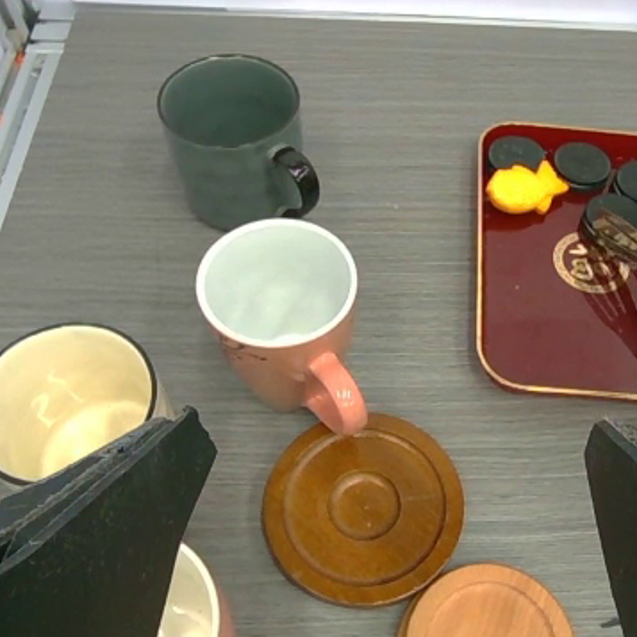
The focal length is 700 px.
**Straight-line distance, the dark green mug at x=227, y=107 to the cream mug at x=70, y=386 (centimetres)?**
approximately 22.7 centimetres

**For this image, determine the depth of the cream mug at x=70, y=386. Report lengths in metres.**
approximately 0.376 metres

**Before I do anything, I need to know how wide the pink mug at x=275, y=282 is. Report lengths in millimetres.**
approximately 67 millimetres

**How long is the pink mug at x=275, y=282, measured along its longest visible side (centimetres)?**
approximately 11.0 centimetres

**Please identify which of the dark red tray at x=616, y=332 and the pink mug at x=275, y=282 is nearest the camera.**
the pink mug

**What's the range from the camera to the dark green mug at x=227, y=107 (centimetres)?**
approximately 48.8 centimetres

